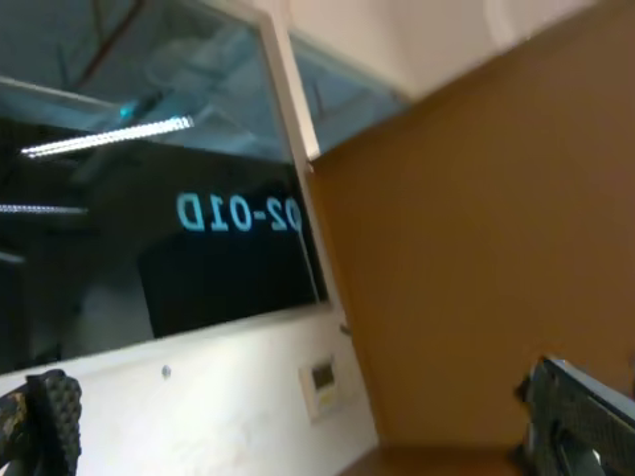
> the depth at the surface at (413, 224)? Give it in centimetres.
103.7
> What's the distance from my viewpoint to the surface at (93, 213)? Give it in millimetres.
764
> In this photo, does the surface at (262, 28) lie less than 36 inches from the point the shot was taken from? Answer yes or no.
no
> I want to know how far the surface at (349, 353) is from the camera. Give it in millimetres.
1189
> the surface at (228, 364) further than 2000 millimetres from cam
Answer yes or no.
no
